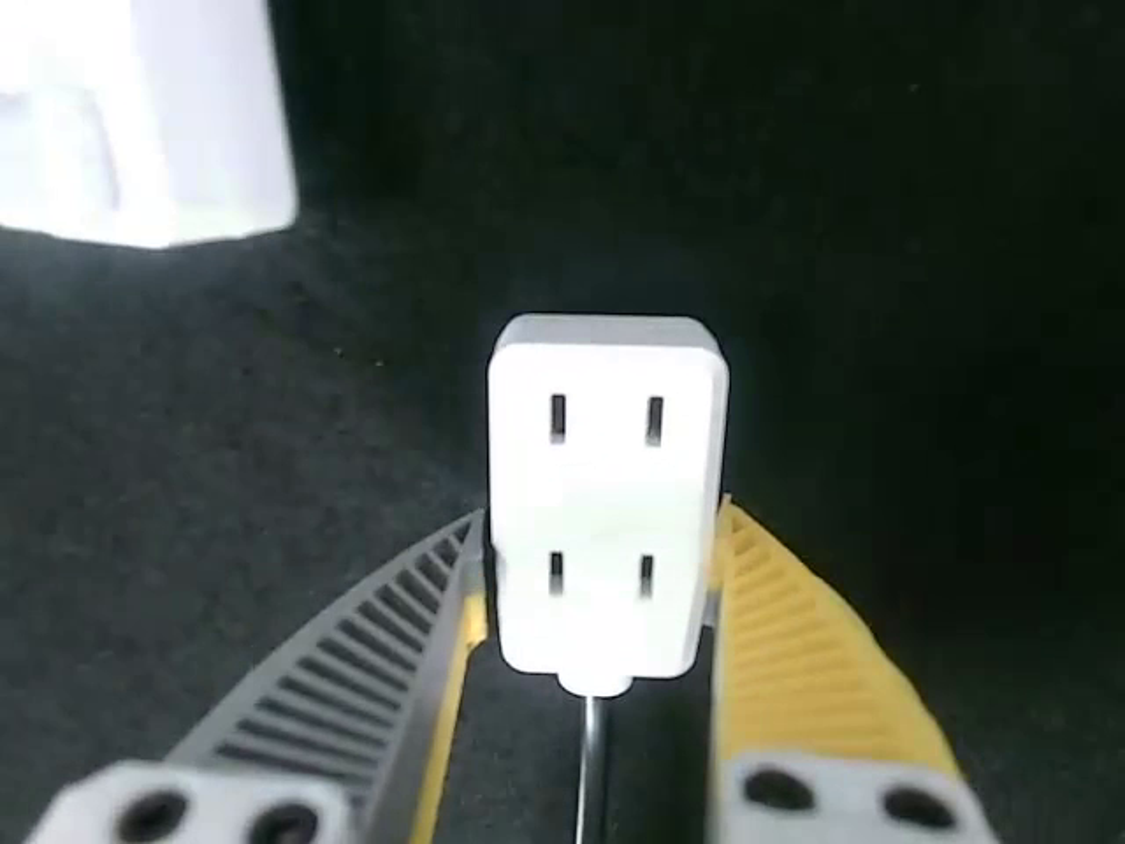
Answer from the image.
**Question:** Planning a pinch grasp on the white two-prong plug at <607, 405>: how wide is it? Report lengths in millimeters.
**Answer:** 31 mm

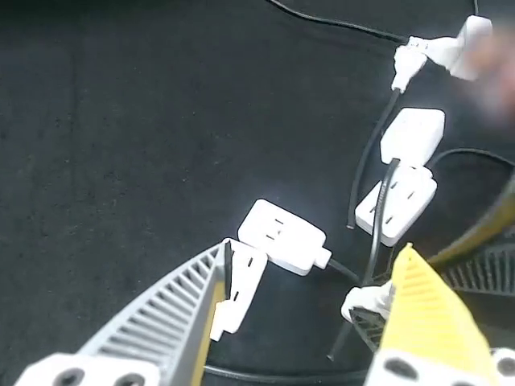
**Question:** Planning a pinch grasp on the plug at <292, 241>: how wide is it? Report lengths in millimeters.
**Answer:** 32 mm

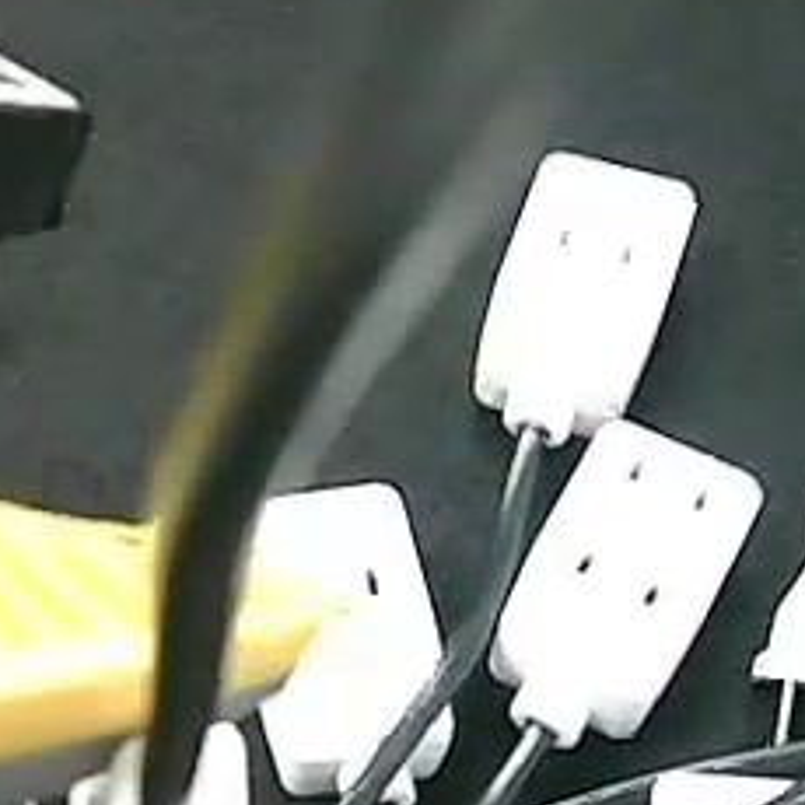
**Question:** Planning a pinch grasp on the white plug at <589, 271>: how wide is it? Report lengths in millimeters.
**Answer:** 31 mm

